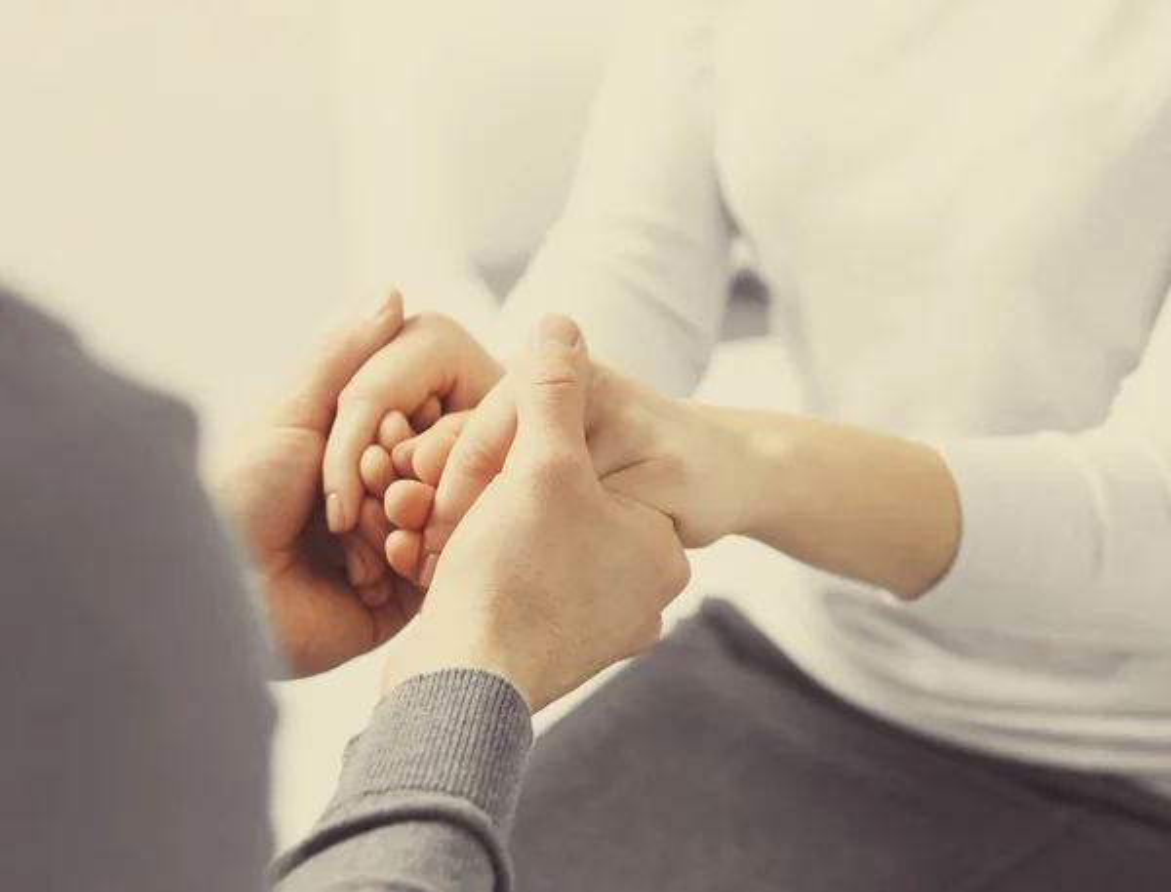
The vector from the ribbed knit cuff located at (444, 742) to the spot at pixel (112, 727) has a length of 243 millimetres.
The ribbed knit cuff sits 838 millimetres from the camera.
Relative to the camera, the spot at pixel (383, 584) sits at a depth of 1142 millimetres.
From where the picture was taken, the spot at pixel (967, 92) is about 1190 millimetres away.
The offset in depth of the spot at pixel (1152, 430) relative to the spot at pixel (112, 727) is 471 millimetres.
Measured in 3D, the distance from the spot at pixel (383, 584) to the spot at pixel (1152, 430) is 406 millimetres.
